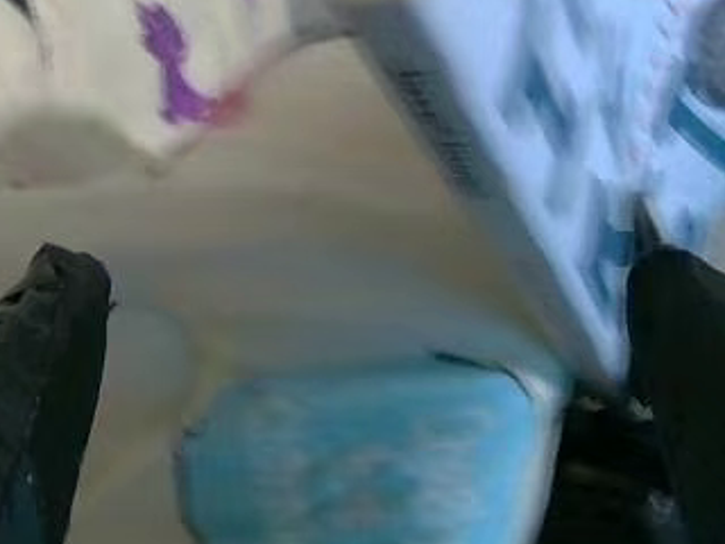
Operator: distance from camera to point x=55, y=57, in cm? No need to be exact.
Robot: 45 centimetres
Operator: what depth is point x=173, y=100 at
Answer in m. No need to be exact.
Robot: 0.66 metres
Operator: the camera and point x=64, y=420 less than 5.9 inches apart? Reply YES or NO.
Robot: YES
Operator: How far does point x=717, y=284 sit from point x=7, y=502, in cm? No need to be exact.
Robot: 7 centimetres
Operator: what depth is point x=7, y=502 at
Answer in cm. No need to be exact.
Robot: 7 centimetres
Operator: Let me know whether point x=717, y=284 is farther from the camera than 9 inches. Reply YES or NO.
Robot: NO
